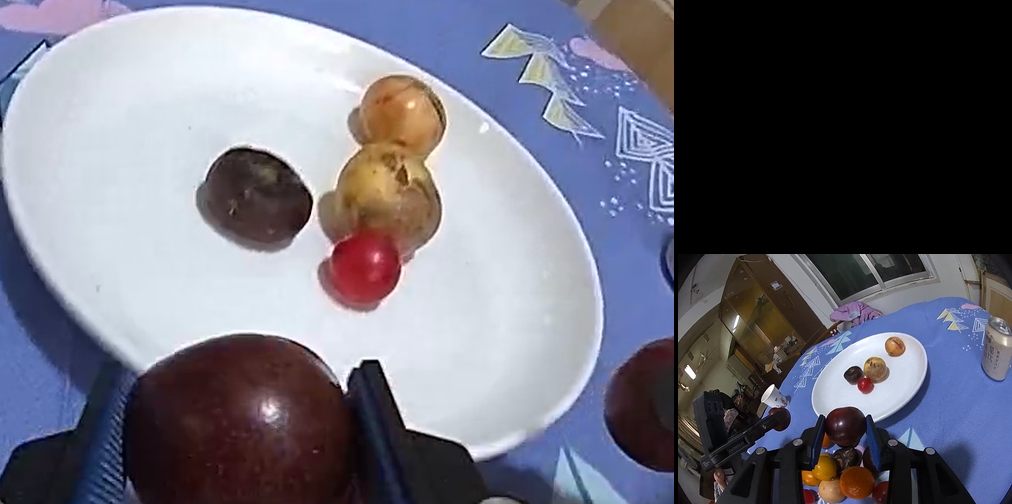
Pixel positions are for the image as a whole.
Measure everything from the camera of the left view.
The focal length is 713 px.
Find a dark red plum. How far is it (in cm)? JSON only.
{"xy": [238, 470], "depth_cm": 9.7}
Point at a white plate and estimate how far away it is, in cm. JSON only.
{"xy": [134, 164], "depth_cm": 29.3}
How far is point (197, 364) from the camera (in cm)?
10.4
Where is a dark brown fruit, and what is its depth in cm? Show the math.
Position in the image: (256, 195)
Opposite edges: (207, 172), (304, 226)
Span in the image = √((304 − 207)² + (226 − 172)²) = 111 px
Real span ≈ 4.4 cm
Depth = focal length × real span ÷ span in the image = 713 × 4.4 ÷ 111 = 28.3 cm
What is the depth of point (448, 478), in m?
0.086
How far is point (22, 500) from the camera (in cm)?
8.2
